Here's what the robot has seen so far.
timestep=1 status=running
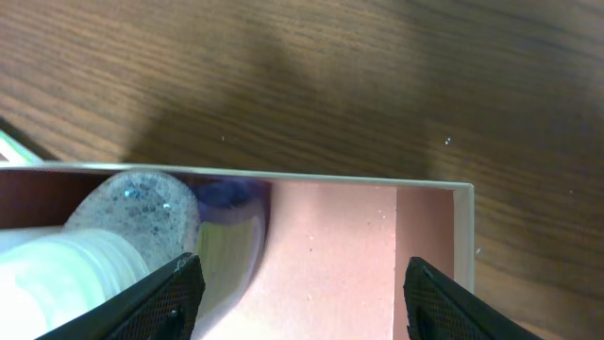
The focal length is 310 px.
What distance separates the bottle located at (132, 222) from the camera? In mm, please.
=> It's about 108 millimeters away.
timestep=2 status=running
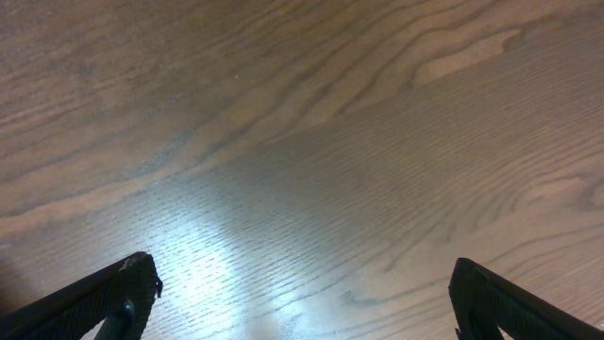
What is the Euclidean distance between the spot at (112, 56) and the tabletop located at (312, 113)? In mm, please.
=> Best guess: 158 millimeters.
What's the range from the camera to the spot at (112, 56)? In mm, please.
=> Maybe 222 millimeters.
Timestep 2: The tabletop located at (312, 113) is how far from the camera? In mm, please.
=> 267 millimeters, roughly.
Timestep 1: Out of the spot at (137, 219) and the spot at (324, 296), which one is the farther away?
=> That would be the spot at (324, 296).
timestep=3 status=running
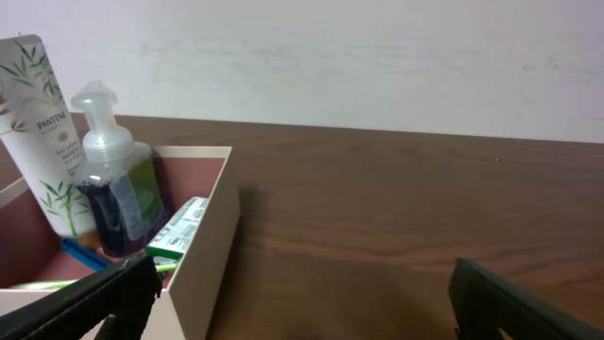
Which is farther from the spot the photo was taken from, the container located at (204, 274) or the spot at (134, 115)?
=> The more distant is the spot at (134, 115).
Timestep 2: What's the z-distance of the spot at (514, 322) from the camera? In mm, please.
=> Somewhere near 67 millimeters.
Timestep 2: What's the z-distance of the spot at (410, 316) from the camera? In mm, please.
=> Depth: 352 millimeters.
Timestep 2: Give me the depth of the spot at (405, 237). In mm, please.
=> It's 323 millimeters away.
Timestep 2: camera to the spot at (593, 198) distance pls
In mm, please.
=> I'd say 368 millimeters.
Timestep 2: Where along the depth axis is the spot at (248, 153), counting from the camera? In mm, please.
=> I'd estimate 263 millimeters.
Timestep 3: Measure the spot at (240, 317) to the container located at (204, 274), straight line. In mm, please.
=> The distance is about 55 millimeters.
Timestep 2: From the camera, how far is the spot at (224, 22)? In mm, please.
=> I'd estimate 233 millimeters.
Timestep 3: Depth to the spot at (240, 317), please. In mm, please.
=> Approximately 261 millimeters.
